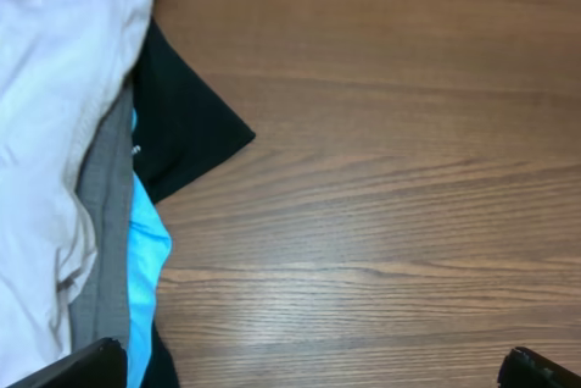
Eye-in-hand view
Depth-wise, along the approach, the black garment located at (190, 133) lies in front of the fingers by three hundred twenty millimetres.
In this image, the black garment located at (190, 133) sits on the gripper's left.
